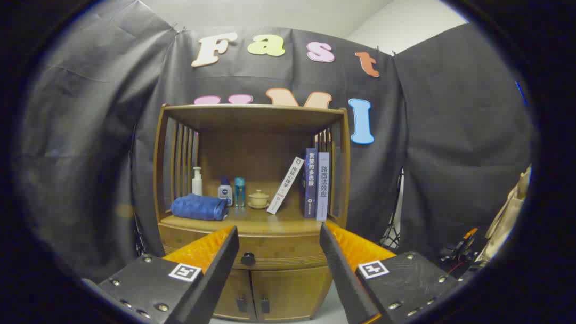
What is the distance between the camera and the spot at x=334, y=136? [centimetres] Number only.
60.3
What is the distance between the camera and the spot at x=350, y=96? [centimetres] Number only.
96.2
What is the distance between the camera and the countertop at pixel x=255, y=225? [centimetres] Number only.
47.7
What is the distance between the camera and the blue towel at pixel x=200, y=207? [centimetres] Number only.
46.7
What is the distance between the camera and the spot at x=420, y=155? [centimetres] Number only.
88.3
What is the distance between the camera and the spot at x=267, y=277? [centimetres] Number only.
39.3
